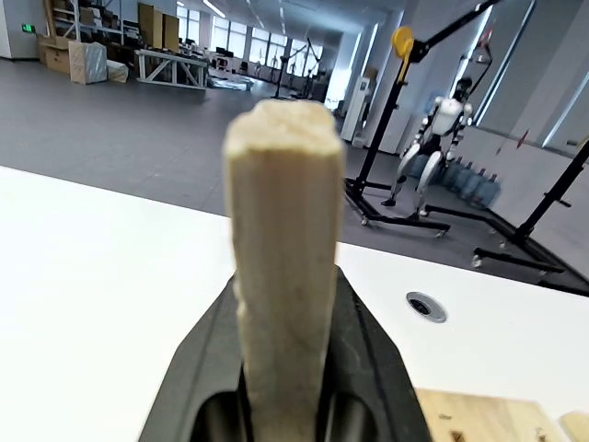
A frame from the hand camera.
Q1. Give a pixel on a crossbar, and its distance along the optical axis in mm. (Use 'unknown' if it's out of view.)
A1. [281, 239], 53 mm

Q2. depth of the point at [90, 323]
Measure in mm. No need to be exact.
A2. The camera is 248 mm from the point at [90, 323].

Q3. camera to the point at [86, 371] distance pls
Measure in mm. No need to be exact.
A3. About 215 mm from the camera.

